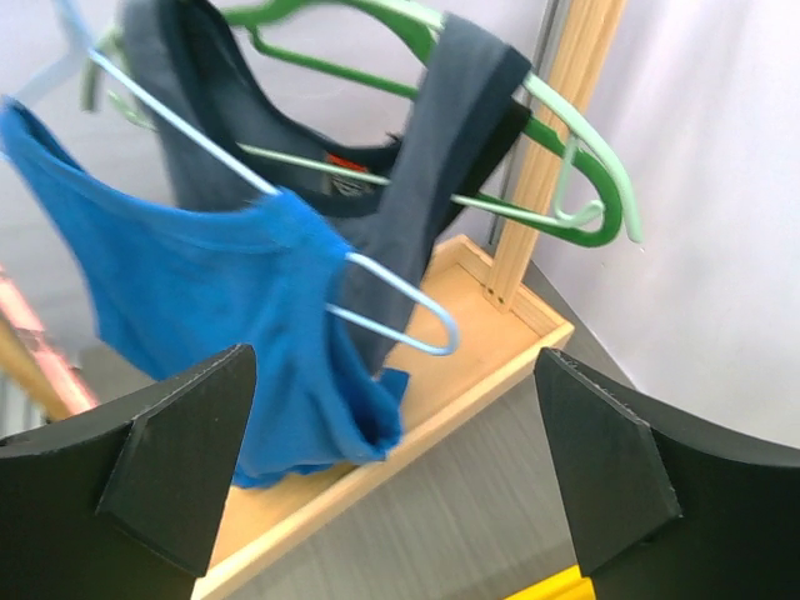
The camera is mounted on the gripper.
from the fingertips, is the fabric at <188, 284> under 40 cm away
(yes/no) Yes
